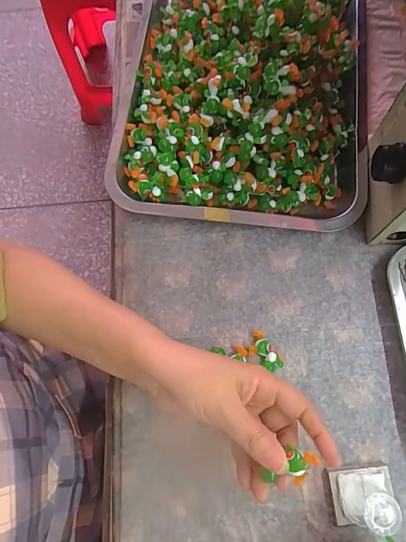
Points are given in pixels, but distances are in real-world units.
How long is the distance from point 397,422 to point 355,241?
0.17 meters

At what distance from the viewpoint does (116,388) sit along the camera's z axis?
1.061ft

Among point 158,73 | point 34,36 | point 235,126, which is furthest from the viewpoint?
point 34,36

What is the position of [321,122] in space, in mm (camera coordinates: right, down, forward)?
(120, -150, 348)

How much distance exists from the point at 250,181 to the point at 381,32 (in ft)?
0.88

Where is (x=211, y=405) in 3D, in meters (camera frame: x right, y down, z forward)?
(0.006, 0.093, 0.233)

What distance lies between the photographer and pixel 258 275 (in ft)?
1.12

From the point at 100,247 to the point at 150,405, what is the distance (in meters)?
0.95

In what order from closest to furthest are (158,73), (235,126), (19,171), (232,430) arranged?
(232,430) < (235,126) < (158,73) < (19,171)

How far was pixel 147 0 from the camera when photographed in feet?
1.54

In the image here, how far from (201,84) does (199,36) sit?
0.07 m

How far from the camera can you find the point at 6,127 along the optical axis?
4.623ft

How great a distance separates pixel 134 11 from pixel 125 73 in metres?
0.10

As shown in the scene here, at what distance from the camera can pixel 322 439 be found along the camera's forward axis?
8.83 inches

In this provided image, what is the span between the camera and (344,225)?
0.33 meters

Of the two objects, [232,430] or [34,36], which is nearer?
[232,430]

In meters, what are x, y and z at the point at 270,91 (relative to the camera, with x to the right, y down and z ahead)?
(0.064, -0.170, 0.331)

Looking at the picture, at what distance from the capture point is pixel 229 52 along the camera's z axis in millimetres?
350

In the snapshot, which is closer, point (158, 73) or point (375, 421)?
point (375, 421)

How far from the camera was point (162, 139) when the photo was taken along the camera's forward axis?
1.191ft

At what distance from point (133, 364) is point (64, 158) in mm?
1259

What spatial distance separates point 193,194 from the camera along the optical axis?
347mm

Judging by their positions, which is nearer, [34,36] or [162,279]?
[162,279]
